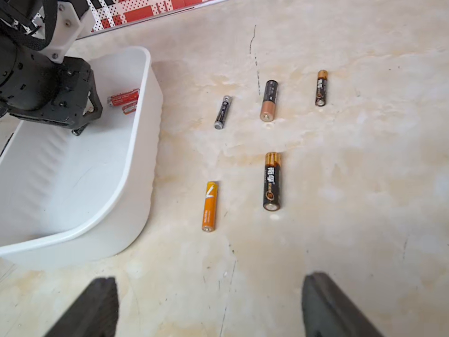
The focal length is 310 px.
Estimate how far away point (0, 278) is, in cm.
30.6
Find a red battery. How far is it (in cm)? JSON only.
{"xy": [118, 99], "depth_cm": 42.6}
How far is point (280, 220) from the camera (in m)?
0.253
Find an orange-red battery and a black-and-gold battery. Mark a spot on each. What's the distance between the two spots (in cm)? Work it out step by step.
Orange-red battery: at (213, 184), depth ≈ 28.8 cm
Black-and-gold battery: at (272, 159), depth ≈ 28.3 cm
Difference across the image ≈ 5.8 cm
Depth difference = 28.8 − 28.3 = 0.5 cm
Straight-line distance = √(difference across the image² + depth difference²) = √(5.8² + 0.5²) = 5.8 cm
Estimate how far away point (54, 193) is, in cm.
35.6
